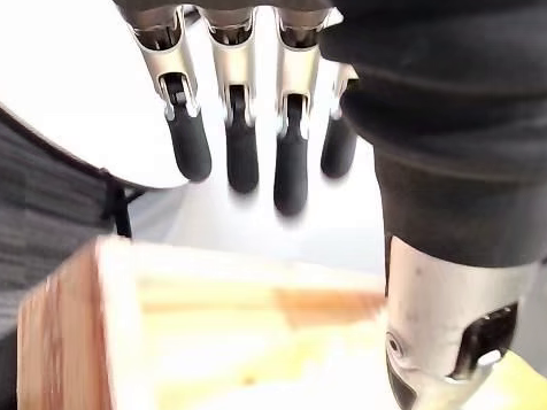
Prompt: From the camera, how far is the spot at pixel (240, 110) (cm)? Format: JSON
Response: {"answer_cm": 14.6}

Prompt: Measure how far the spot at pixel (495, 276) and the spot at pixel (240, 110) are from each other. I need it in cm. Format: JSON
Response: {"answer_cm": 10.9}

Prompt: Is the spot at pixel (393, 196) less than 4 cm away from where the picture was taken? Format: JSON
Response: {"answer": false}

